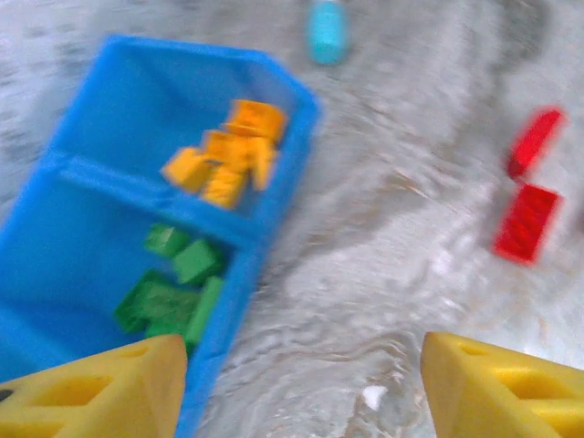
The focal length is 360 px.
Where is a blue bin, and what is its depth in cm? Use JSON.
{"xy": [74, 255], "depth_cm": 40.7}
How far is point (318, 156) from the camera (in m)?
0.39
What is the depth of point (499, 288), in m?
0.30
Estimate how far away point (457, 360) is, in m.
0.07
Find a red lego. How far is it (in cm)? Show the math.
Position in the image: (527, 218)
Edges: (511, 259), (541, 188)
Apparent span = sqrt((541 - 511)^2 + (259 - 188)^2) = 77 px
Real span ≈ 6.5 cm
Distance = focal length * real span / apparent span = 360 * 6.5 / 77 = 30.4 cm
